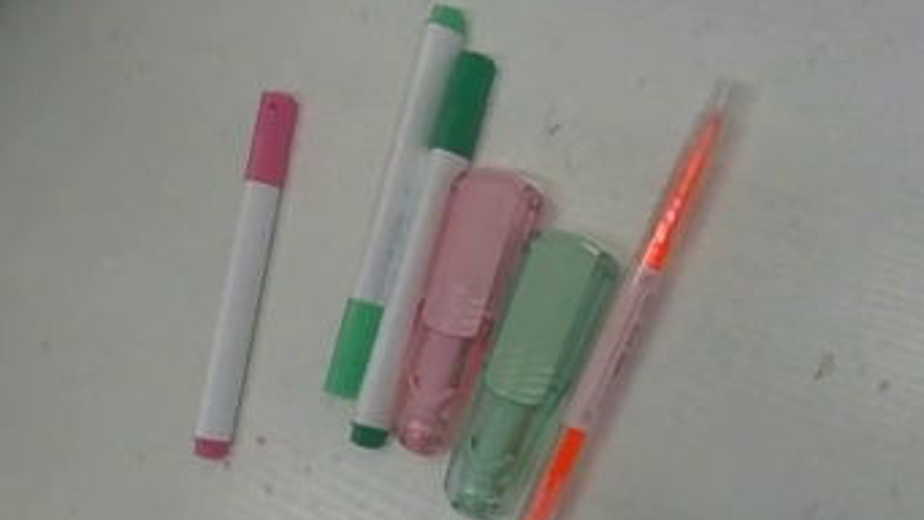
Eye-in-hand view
If rows were numbered upward starting from the bottom edge, which of the pink marker at (272, 147) or the green marker at (564, 283) would be in a higher-numbered row? Answer: the pink marker
Sliding the green marker at (564, 283) away from the pink marker at (272, 147)? Push it left or right, as the camera sees it? Answer: right
To list the green marker at (564, 283) after the pink marker at (272, 147) when naming things across the image from one edge to the other, which edge, left or right, do you begin at? Answer: left
